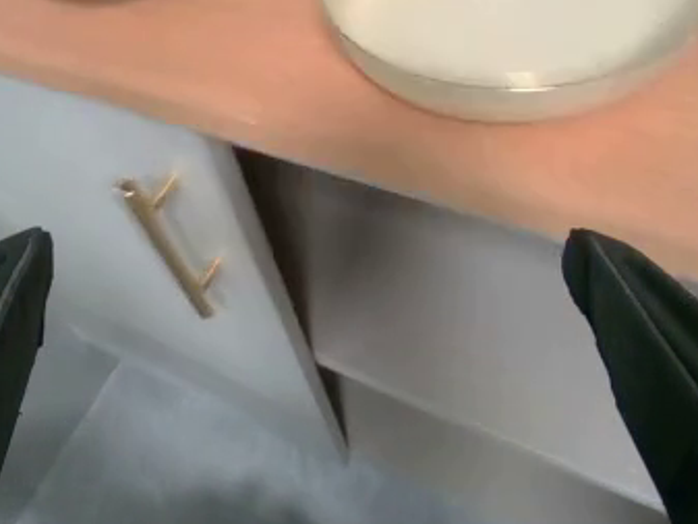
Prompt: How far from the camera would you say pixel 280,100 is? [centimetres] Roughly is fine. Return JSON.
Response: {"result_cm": 29}

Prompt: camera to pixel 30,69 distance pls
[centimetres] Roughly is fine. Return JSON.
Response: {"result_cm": 33}

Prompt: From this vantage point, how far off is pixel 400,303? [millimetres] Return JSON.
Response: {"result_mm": 631}

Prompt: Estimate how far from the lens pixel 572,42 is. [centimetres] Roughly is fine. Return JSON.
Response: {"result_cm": 28}

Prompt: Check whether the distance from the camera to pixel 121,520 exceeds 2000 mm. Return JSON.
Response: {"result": false}

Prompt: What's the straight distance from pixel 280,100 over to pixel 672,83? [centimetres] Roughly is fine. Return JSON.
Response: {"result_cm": 15}

